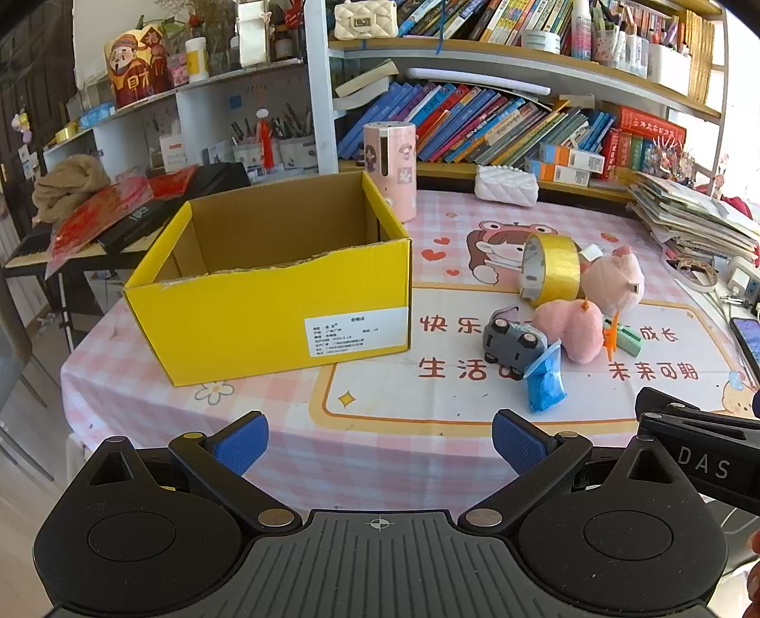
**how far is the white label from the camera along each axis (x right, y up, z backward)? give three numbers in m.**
(-0.022, -0.001, -0.308)

